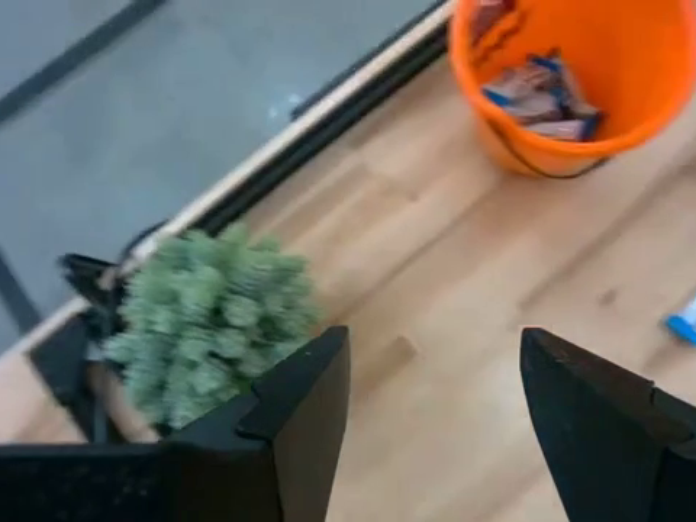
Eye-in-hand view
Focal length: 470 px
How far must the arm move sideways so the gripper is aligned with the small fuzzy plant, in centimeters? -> Left by 12.8 centimetres
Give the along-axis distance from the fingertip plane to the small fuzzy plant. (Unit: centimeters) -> 18.5 centimetres
